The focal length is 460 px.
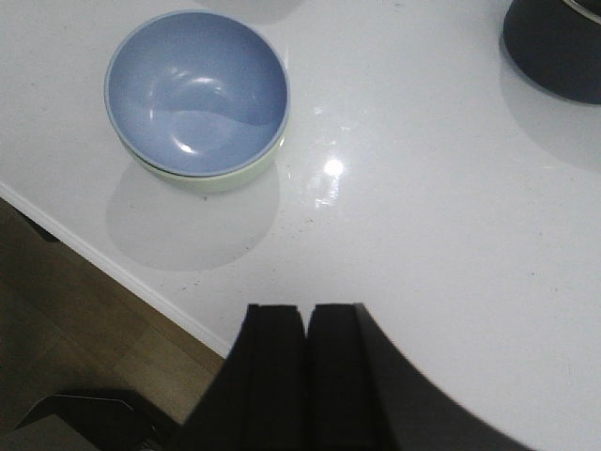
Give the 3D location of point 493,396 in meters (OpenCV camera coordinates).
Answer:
(0.138, 0.127, 0.327)

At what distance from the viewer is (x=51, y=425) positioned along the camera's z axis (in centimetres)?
80.2

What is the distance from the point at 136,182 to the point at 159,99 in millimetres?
74

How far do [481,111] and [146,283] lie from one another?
0.339 m

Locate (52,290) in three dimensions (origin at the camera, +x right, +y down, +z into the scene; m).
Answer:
(-0.566, 0.176, 1.077)

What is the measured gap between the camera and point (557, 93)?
1.466 feet

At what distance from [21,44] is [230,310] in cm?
34.7

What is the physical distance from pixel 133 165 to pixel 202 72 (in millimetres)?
101

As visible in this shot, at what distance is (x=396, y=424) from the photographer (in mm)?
73

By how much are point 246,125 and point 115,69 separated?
11.0cm

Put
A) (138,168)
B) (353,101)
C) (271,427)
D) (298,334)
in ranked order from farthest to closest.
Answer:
(353,101), (138,168), (298,334), (271,427)

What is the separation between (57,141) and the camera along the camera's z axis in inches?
16.21

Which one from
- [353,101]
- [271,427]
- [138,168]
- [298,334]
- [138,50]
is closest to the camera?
[271,427]

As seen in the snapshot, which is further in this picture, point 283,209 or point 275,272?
point 283,209

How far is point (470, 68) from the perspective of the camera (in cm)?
46.9

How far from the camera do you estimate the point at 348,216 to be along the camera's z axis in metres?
0.387

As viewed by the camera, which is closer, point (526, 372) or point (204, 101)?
point (526, 372)

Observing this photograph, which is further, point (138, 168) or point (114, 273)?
point (138, 168)

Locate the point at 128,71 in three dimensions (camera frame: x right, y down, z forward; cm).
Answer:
(-13.1, -11.0, 36.0)

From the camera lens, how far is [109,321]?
1047mm

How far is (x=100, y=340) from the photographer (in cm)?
102.9

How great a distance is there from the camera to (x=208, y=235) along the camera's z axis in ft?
1.232
